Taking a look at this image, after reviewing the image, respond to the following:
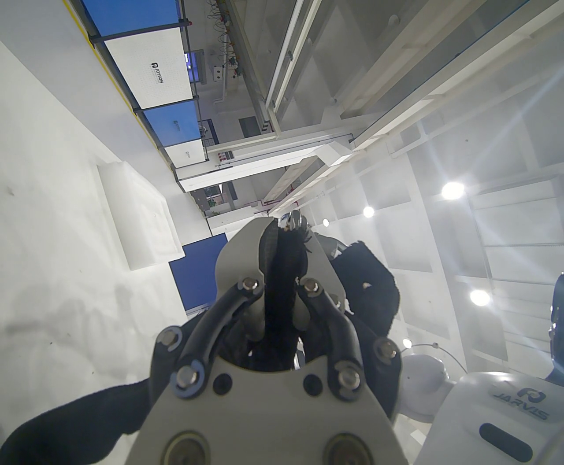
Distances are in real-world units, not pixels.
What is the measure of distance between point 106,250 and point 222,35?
682.8 centimetres

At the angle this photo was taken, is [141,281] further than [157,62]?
No

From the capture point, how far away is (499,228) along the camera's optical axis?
2986mm

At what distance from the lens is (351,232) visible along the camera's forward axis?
6.004 m

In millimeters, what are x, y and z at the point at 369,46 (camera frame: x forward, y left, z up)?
(3705, -1885, 3558)

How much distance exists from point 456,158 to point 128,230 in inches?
181.12

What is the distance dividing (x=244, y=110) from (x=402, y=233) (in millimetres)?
5667

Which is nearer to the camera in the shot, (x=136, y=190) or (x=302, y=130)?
(x=136, y=190)

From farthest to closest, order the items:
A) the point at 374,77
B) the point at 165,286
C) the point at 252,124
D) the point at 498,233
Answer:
1. the point at 252,124
2. the point at 374,77
3. the point at 498,233
4. the point at 165,286

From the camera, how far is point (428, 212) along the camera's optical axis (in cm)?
391.8

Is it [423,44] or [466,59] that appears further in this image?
[423,44]

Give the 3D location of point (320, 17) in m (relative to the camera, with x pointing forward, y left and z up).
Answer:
(3.989, -1.042, 4.470)

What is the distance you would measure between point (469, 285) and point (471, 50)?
361.8 centimetres

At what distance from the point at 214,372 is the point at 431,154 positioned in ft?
15.905

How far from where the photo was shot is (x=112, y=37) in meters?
2.401

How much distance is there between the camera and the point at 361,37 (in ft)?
12.215

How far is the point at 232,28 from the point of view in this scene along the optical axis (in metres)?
4.677

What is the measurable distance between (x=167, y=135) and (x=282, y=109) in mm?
3353

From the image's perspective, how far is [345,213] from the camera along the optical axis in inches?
238.86

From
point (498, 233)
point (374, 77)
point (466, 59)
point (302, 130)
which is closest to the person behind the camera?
point (466, 59)

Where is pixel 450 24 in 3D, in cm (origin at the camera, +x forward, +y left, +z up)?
(265.1, -265.0, 309.6)

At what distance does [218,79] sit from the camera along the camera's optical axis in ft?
18.968

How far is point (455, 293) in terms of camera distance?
376.8cm
